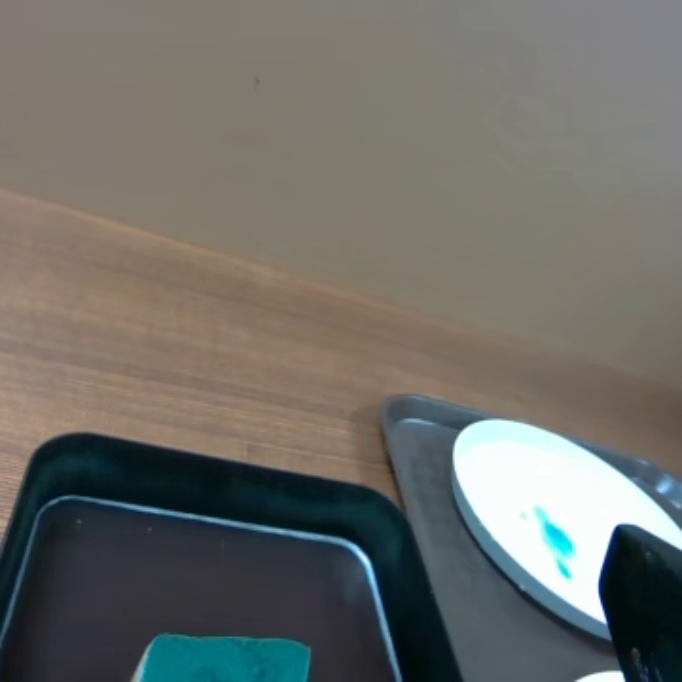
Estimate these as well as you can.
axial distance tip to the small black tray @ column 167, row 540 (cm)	15.4
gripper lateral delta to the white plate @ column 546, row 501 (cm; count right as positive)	+17.9
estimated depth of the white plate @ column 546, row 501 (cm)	44.0
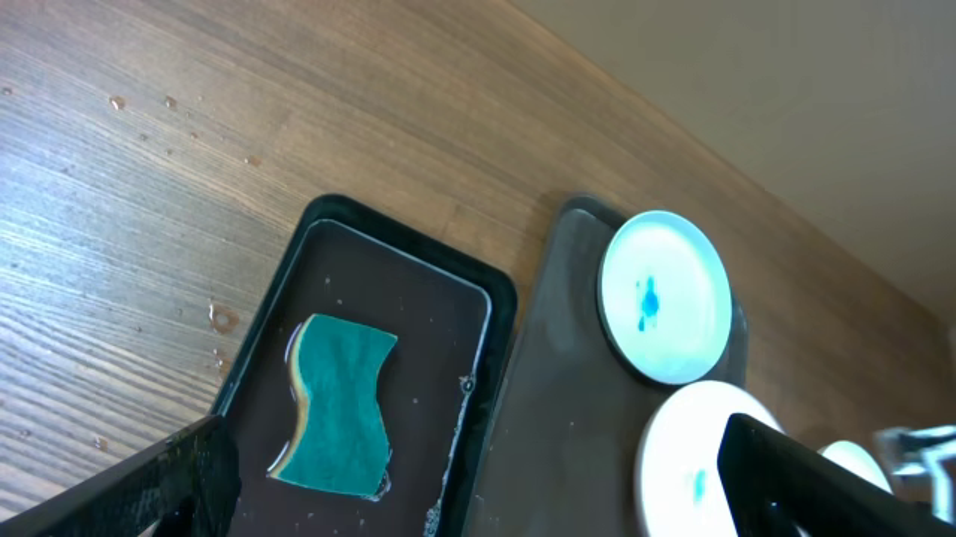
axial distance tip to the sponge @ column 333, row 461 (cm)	16.0
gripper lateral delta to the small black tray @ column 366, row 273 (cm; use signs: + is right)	-9.1
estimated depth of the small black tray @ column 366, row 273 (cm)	39.3
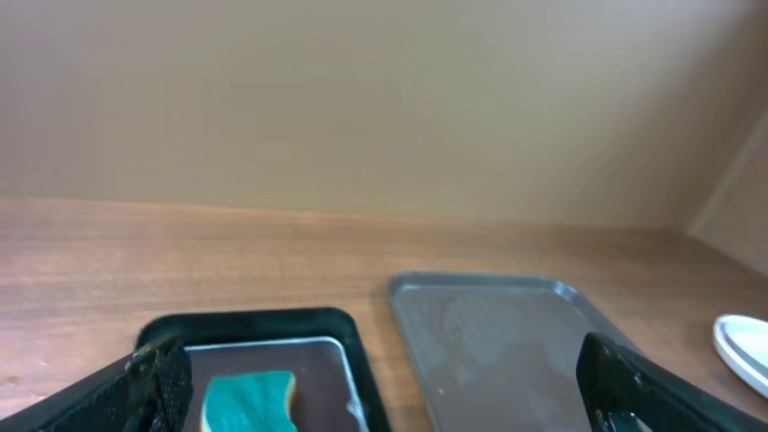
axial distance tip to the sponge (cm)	13.1
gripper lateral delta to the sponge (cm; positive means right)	-10.4
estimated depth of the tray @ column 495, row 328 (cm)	47.7
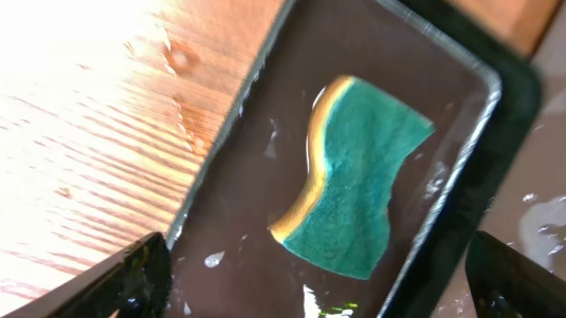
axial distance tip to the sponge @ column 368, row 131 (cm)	11.4
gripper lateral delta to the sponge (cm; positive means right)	+3.0
